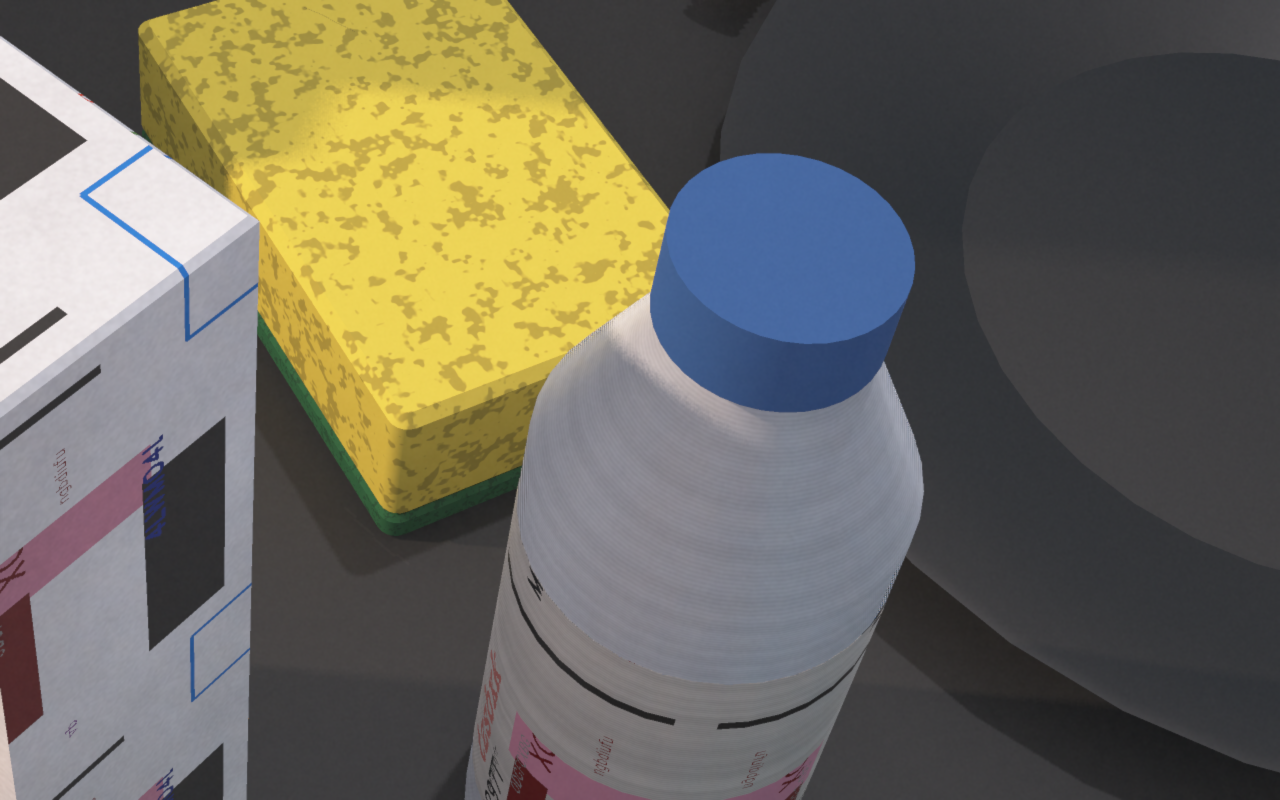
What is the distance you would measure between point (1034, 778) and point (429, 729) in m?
0.105

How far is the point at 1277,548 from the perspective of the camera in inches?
16.70

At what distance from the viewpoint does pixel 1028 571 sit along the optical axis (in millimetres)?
400

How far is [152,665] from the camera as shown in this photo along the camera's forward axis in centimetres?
25.6

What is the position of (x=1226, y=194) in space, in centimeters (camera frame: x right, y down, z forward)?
(12.5, -4.4, 48.1)

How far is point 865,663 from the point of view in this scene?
400mm

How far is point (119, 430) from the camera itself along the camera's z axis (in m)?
0.217

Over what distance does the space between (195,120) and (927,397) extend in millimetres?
145

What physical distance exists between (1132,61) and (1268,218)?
50 mm

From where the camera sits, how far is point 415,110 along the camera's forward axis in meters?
0.419

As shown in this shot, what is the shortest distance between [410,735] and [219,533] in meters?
0.134

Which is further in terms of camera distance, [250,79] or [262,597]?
[250,79]

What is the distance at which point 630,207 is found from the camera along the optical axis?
1.350 ft

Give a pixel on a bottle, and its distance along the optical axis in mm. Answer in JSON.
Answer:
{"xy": [709, 506], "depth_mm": 277}

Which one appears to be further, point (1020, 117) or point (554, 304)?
point (1020, 117)

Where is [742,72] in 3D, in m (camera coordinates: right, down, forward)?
(0.021, -0.067, 0.463)

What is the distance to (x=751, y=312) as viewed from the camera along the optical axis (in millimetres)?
260

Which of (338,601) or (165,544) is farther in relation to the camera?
(338,601)
